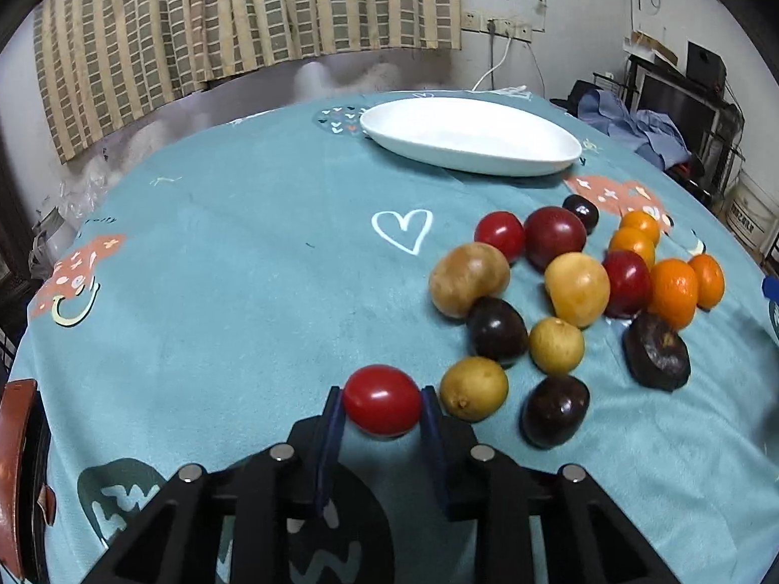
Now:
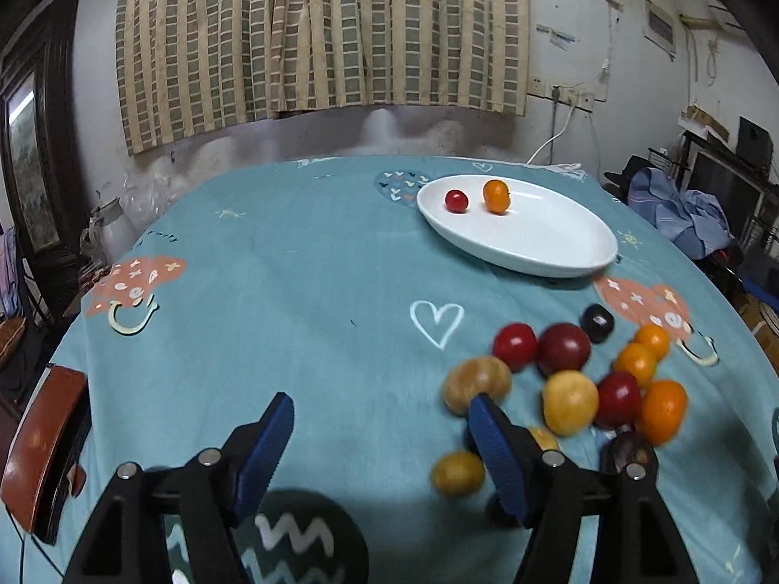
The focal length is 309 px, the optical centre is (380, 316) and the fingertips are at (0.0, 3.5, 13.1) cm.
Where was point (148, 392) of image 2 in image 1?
[99, 377]
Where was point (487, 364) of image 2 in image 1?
[478, 249]
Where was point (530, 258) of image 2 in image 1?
[495, 154]
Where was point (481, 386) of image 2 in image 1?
[476, 273]
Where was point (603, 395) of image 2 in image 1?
[612, 277]
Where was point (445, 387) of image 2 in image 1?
[433, 284]
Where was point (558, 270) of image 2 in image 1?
[526, 166]
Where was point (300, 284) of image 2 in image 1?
[246, 221]
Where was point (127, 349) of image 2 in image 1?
[74, 340]
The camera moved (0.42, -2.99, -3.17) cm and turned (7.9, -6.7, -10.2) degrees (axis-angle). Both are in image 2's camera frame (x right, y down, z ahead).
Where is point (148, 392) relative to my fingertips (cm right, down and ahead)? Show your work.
Same point in image 1: (99, 377)
Lens distortion: too large to triangulate
Estimated depth ~ 17.6 cm
Right of the camera ~ -17.2 cm
Down from the camera ~ 5.7 cm
From the fingertips = (right, down, depth) - fingertips = (-17.2, 5.7, 17.6) - (0.0, 3.5, 13.1) = (-17.2, 2.2, 4.5) cm
Between the fingers? no
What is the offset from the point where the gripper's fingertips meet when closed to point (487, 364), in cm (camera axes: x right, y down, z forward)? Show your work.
Same point in image 1: (478, 249)
Lens distortion: too large to triangulate
Estimated depth ~ 16.5 cm
Right of the camera ~ 6.0 cm
Down from the camera ~ 2.7 cm
From the fingertips = (right, down, depth) - fingertips = (6.0, 2.7, 16.5) - (0.0, 3.5, 13.1) = (6.0, -0.8, 3.4) cm
Between the fingers? no
